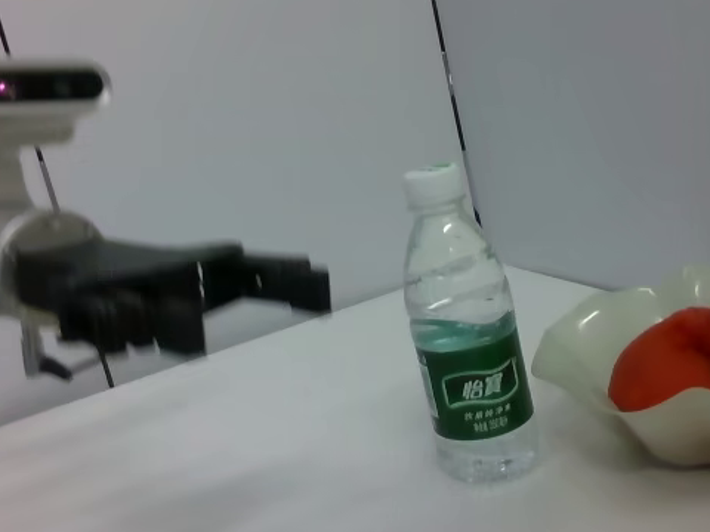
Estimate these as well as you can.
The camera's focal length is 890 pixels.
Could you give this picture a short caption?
Water bottle beside a wavy-rimmed bowl
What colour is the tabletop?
The tabletop is white.
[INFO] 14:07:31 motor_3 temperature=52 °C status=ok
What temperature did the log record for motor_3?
52 °C
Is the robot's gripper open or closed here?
It's too blurry and side-on to tell for sure.
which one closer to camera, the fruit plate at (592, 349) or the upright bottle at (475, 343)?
the upright bottle
